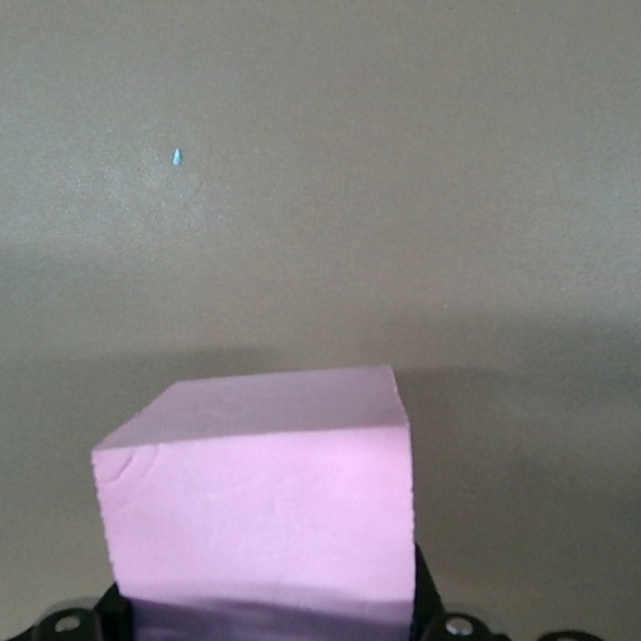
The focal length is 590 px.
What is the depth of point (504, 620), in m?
0.254
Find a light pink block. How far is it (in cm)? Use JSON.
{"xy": [256, 492], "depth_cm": 11.7}
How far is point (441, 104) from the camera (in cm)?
22.0
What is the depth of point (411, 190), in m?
0.226
